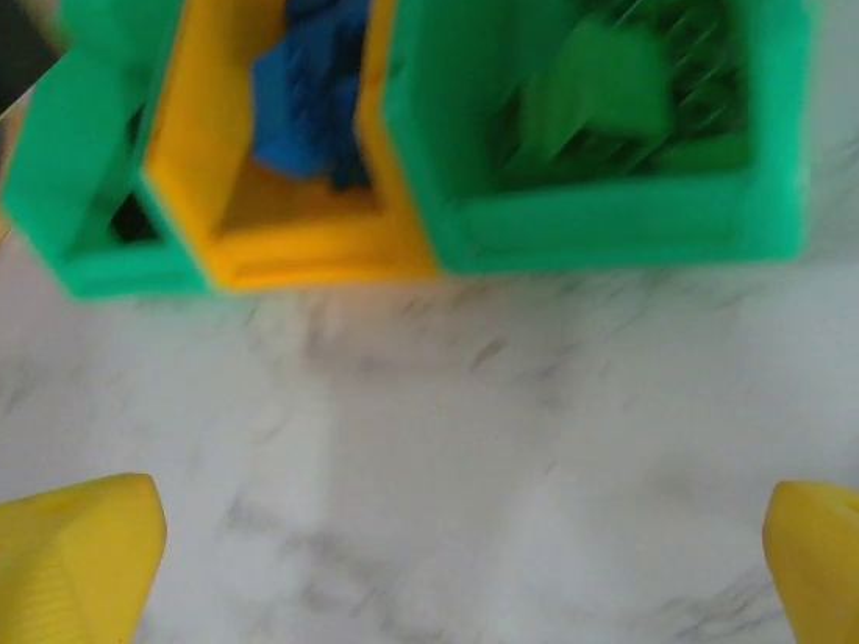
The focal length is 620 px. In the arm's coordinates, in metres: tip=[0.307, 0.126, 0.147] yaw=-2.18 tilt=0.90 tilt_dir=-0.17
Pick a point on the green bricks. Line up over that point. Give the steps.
Green bricks: pixel (617, 88)
Spot straight below the gripper: (655, 508)
Gap right in the picture ≈ 0.012 m (as if seen from straight overhead; perspective puts the point's pixel left of the landing spot)
Gap up in the picture ≈ 0.129 m
Picture right, in the arm's axes = (cos(yaw), sin(yaw)) = (cos(-2.18), sin(-2.18)) = (-0.572, -0.820)
Picture up, in the arm's axes = (-sin(yaw), cos(yaw)) = (0.820, -0.572)
Move = gap right × picture right + gap up × picture up = 0.012 × (-0.572, -0.820) + 0.129 × (0.820, -0.572) = (0.099, -0.084) m
Goal = tip + move = (0.307, 0.126) + (0.099, -0.084) = (0.406, 0.042) m
Distance to move = √(0.099² + (-0.084)²) = 0.130 m
Lined up before moving (within 0.02 m)? 0.130 ≥ 0.02, so no
